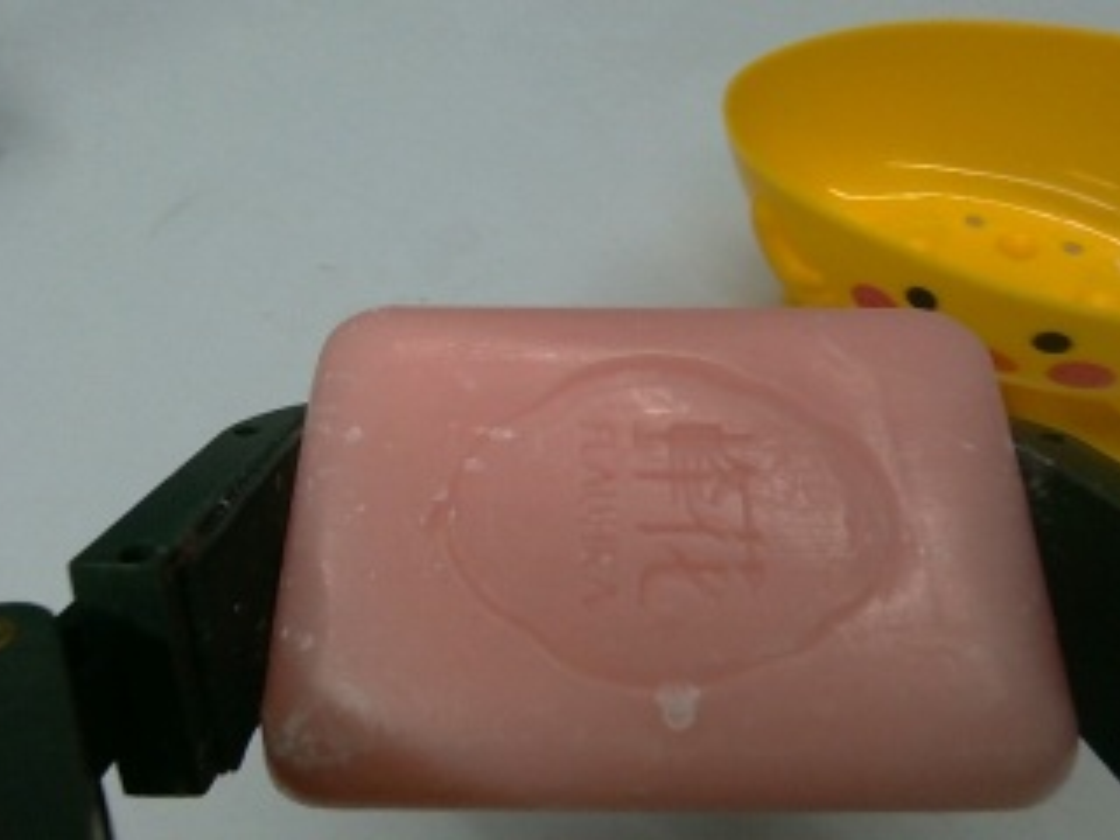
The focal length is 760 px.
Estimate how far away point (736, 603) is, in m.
0.07
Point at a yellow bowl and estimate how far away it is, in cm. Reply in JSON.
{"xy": [1034, 180], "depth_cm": 16.6}
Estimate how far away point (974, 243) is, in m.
0.17
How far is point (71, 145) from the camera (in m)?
0.29
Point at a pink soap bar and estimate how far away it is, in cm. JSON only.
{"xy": [663, 593], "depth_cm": 7.1}
